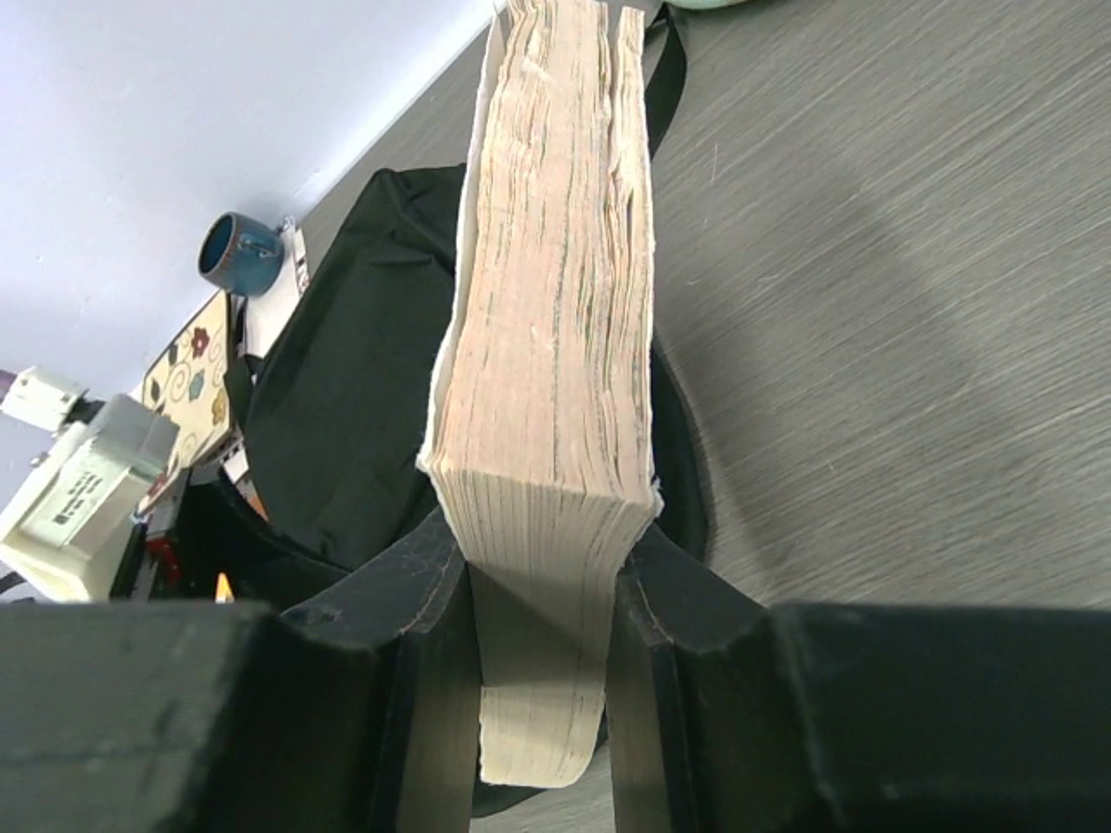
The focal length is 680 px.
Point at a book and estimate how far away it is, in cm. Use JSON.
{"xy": [539, 441], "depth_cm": 9.2}
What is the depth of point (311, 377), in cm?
54.3
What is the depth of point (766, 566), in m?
0.340
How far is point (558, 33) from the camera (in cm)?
12.6
